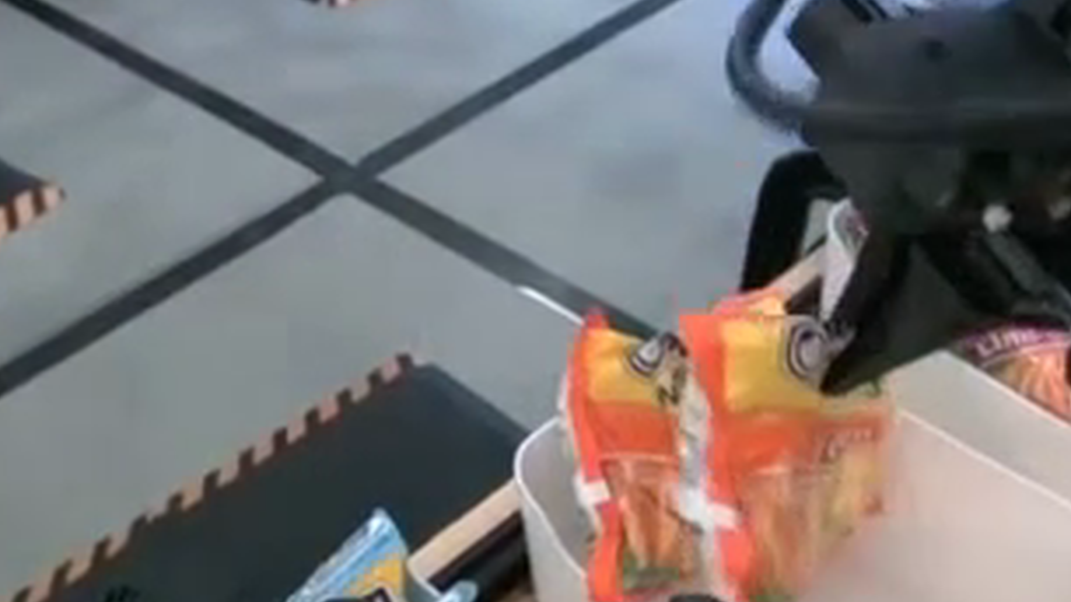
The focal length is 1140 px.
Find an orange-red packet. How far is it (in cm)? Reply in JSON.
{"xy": [628, 372], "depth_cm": 43.6}
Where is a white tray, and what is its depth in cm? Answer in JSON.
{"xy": [971, 593], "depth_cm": 46.6}
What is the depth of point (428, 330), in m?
1.926
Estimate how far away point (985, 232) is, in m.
0.320
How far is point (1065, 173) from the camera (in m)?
0.286
